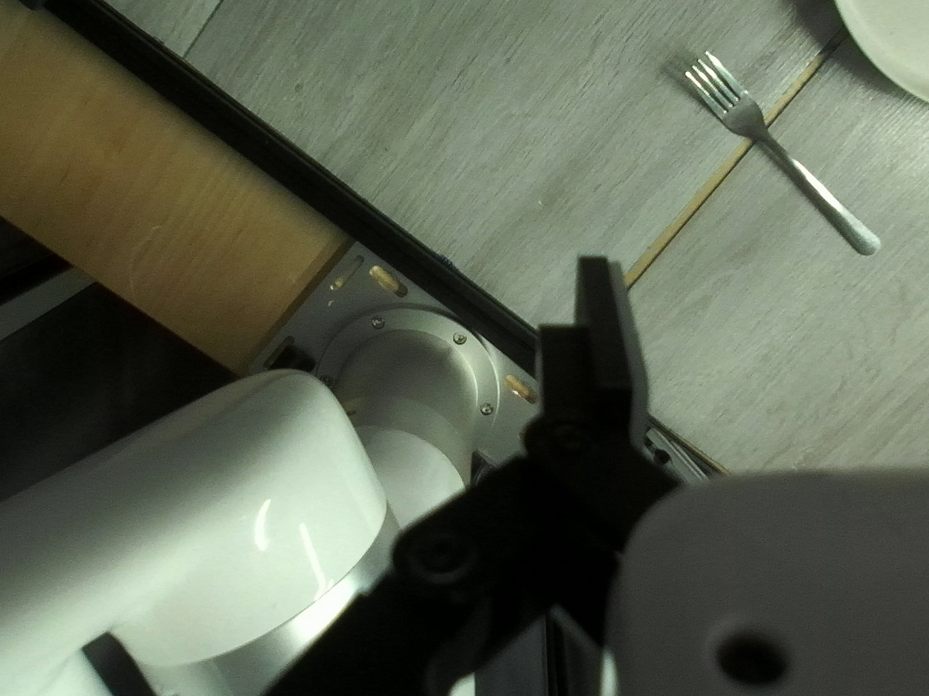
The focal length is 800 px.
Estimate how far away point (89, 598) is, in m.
0.237
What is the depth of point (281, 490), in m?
0.256
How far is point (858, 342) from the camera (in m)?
0.561
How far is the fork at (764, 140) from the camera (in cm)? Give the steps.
Real size ≈ 17.5 cm
Edges: (695, 63), (868, 254)
Size in pixels = sqrt((868 - 695)^2 + (254 - 63)^2) = 258 px
Distance = focal length * real size / size in pixels = 800 * 17.5 / 258 = 54.3 cm
